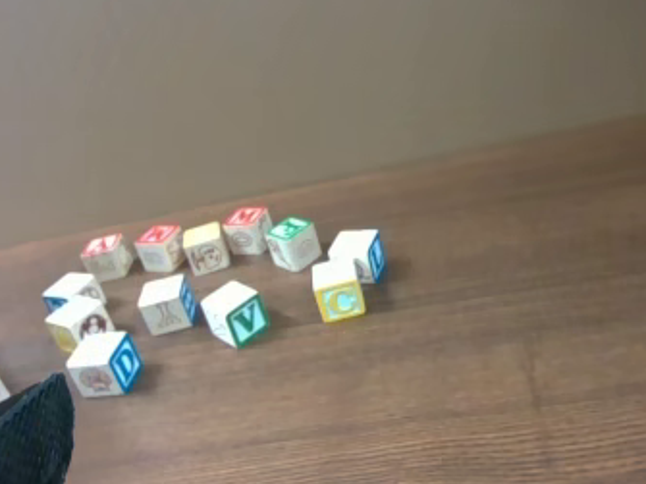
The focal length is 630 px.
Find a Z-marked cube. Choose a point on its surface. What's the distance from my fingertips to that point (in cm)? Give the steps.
Where the fingertips would meet: pixel (372, 414), depth ≈ 9.5 cm
Z-marked cube: pixel (103, 363), depth ≈ 39.4 cm
Ahead = object depth - fingertip depth = 39.4 - 9.5 = 29.9 cm
Right of the fingertips ≈ -17.1 cm
Down from the fingertips ≈ 7.8 cm
Total distance = sqrt(ahead^2 + right^2 + down^2) = sqrt(29.9^2 + (-17.1)^2 + 7.8^2) = 35.3 cm
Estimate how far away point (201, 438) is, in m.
0.354
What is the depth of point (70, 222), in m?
0.659
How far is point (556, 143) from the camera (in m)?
0.598
